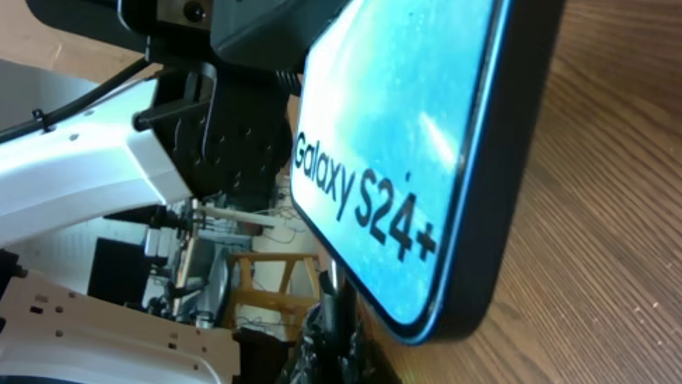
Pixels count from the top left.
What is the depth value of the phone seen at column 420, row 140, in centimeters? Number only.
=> 5.4
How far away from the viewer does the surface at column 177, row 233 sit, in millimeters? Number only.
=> 2266
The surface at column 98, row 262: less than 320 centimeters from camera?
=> Yes
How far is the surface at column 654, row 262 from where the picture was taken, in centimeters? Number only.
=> 24.5
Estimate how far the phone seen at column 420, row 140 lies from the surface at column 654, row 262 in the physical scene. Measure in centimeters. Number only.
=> 25.6
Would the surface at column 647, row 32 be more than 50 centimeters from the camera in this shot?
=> No
